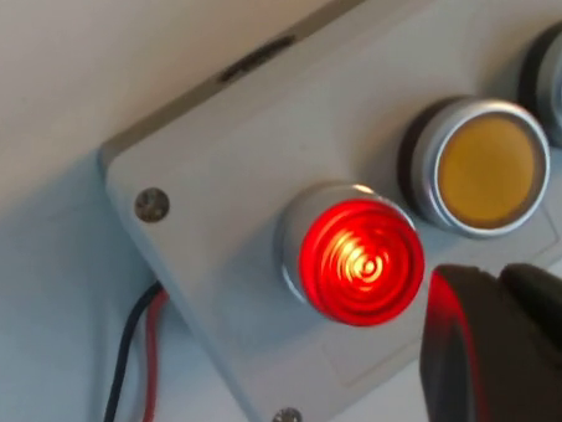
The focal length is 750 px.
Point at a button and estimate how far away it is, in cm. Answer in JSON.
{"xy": [473, 163], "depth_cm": 14.5}
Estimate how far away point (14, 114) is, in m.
0.20
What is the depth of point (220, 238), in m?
0.14
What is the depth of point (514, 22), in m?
0.15
